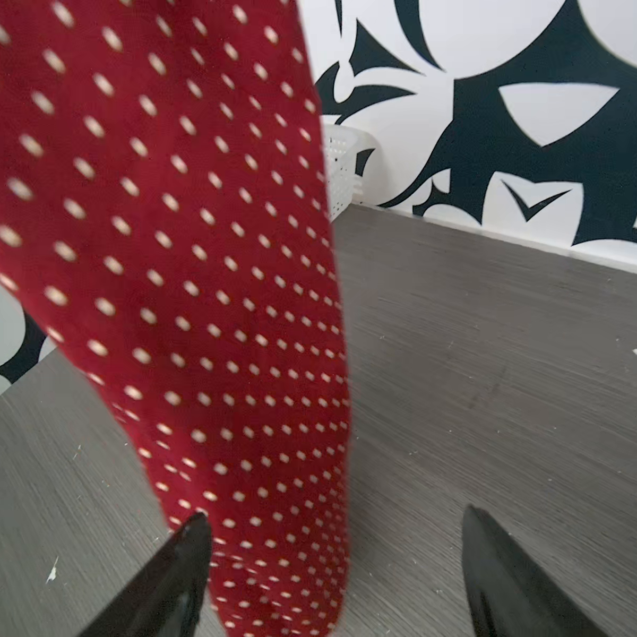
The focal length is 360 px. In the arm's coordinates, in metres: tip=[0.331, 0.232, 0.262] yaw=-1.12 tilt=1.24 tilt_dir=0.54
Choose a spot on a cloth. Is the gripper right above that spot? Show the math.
Cloth: pixel (104, 136)
Where the gripper would land: (415, 626)
Offset right in the image: about -0.039 m
Offset up in the image: about 0.066 m
Image right, in the arm's axes = (cos(yaw), sin(yaw)) = (cos(-1.12), sin(-1.12)) = (0.436, -0.900)
Image up, in the arm's axes = (-sin(yaw), cos(yaw)) = (0.900, 0.436)
Move = offset right * image right + offset up * image up = -0.039 * (0.436, -0.900) + 0.066 * (0.900, 0.436) = (0.042, 0.064) m
New position = tip + move = (0.331, 0.232) + (0.042, 0.064) = (0.373, 0.296) m
Distance to move = sqrt(0.042^2 + 0.064^2) = 0.077 m
Lined up (within 0.02 m)? 0.077 >= 0.02, so no
